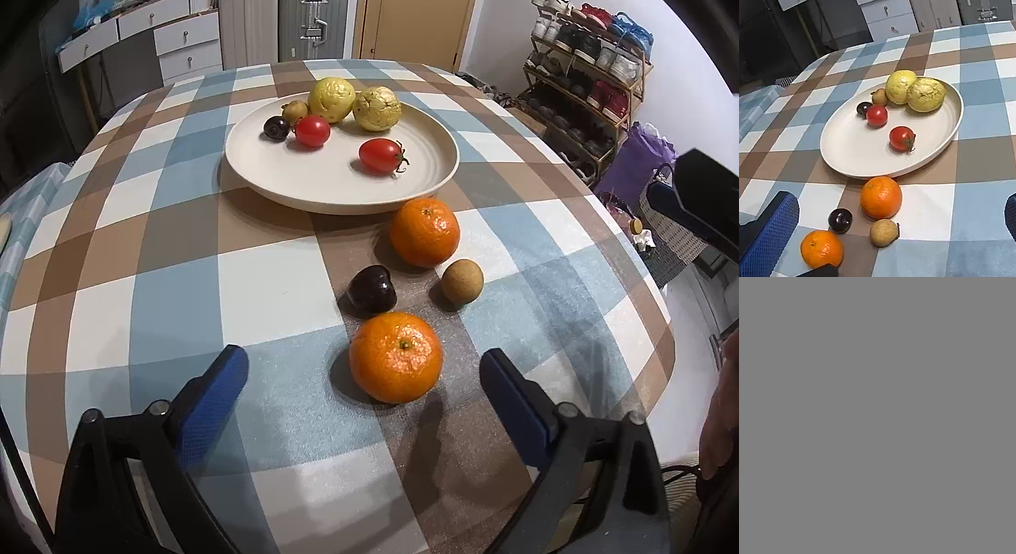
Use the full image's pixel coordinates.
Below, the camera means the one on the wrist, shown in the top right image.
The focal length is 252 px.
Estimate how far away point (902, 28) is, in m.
1.992
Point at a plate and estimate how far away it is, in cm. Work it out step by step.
Position in the image: (849, 155)
Edges: (819, 143), (961, 120)
Apparent size = √((961 - 819)² + (143 - 120)²) = 144 px
Actual size ≈ 21.6 cm
Distance = focal length × actual size / apparent size = 252 × 21.6 / 144 = 37.8 cm
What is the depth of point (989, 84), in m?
0.414
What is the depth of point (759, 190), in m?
0.378
